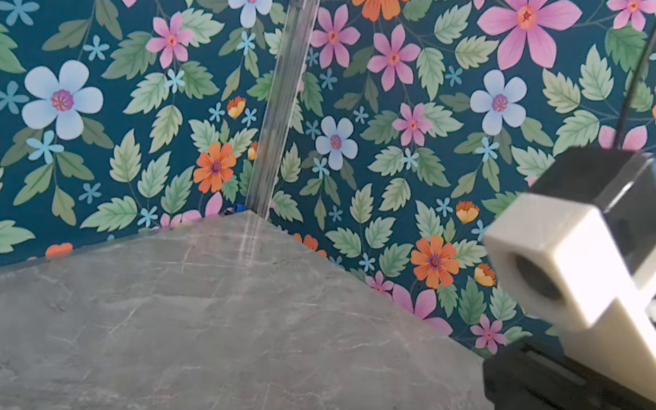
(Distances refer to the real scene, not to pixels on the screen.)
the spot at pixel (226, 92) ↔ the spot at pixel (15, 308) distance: 40 cm
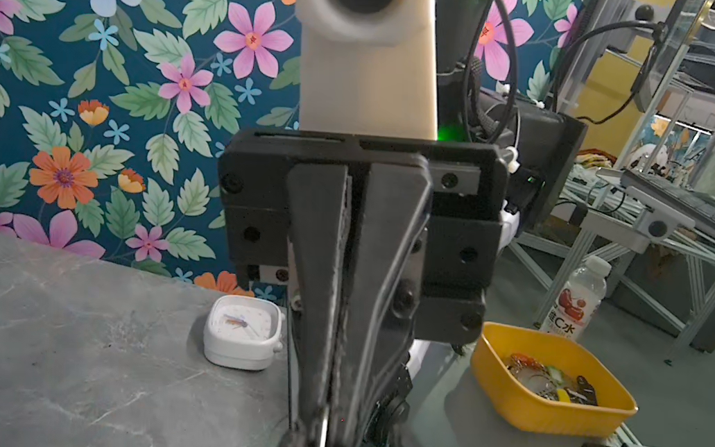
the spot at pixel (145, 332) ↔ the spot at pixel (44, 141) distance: 30 cm
